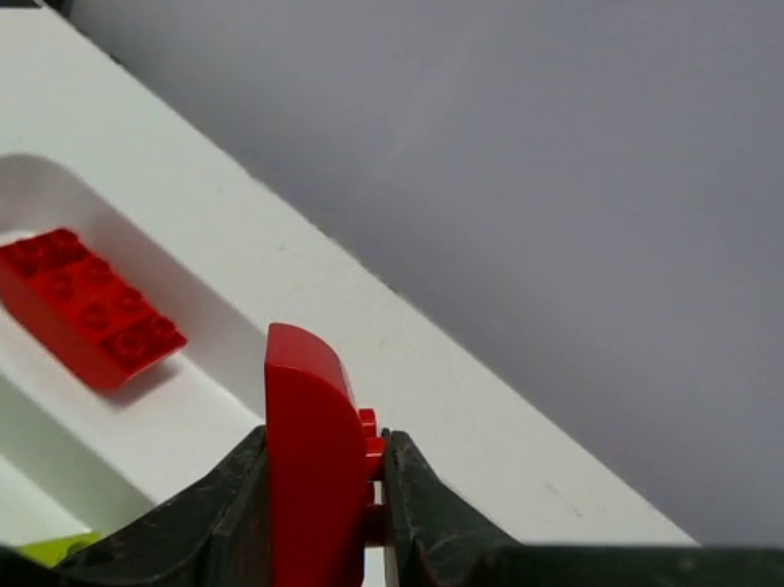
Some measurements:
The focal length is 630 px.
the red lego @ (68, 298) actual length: 60 millimeters
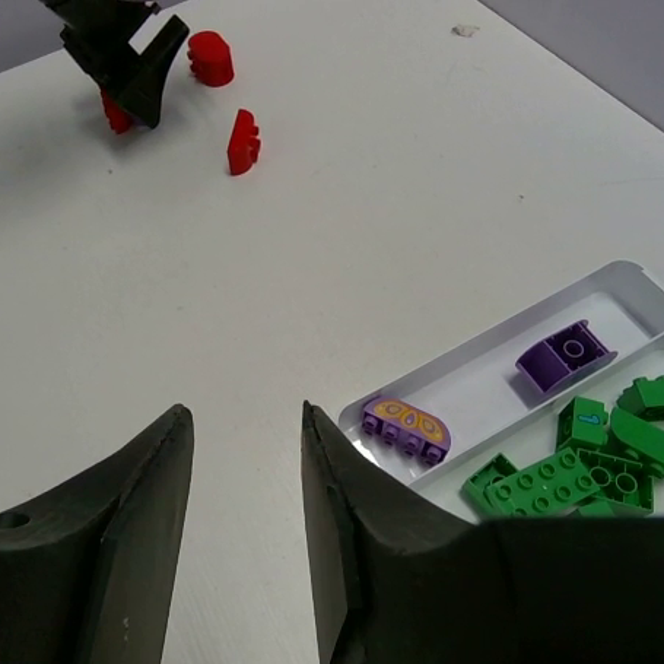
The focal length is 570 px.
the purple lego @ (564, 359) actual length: 53 millimeters
